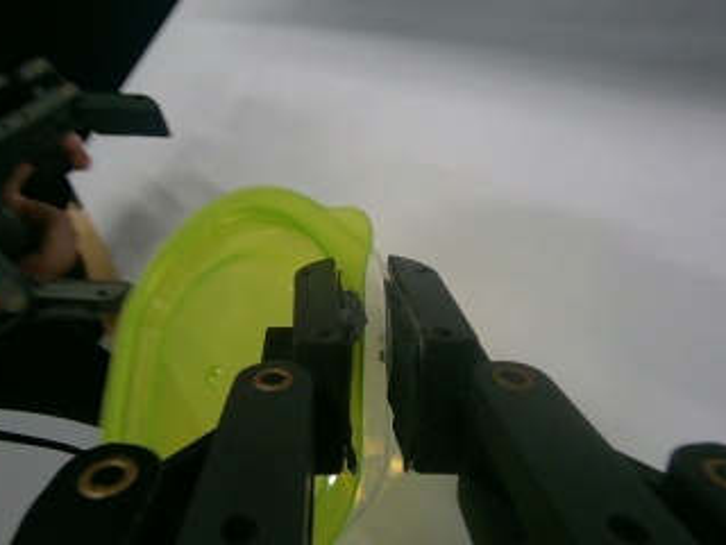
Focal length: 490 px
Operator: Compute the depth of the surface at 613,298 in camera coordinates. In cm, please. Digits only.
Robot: 14.3
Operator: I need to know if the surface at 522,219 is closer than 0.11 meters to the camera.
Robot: no
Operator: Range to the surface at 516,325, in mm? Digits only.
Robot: 155
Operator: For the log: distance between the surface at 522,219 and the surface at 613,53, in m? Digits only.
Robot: 0.063
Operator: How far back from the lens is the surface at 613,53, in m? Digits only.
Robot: 0.170
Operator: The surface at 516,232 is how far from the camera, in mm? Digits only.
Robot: 166
